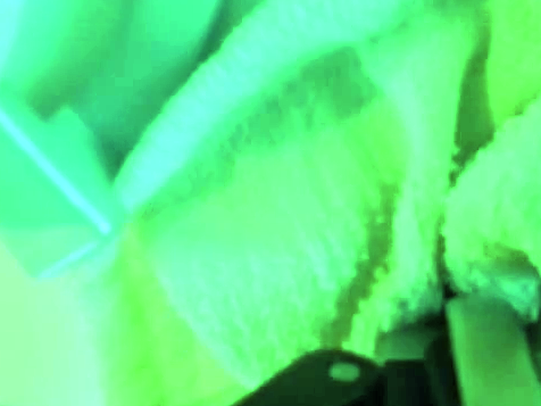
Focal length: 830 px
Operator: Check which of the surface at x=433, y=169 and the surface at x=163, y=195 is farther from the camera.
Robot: surface at x=163, y=195
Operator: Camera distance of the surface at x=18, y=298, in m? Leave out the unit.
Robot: 0.185
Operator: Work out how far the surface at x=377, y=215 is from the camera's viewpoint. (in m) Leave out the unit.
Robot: 0.134
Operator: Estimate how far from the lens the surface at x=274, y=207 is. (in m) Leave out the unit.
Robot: 0.140
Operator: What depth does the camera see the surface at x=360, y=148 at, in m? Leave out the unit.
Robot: 0.135
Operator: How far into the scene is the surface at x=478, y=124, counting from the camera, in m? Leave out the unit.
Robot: 0.129
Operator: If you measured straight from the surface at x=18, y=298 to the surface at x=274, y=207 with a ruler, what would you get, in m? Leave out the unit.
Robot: 0.073
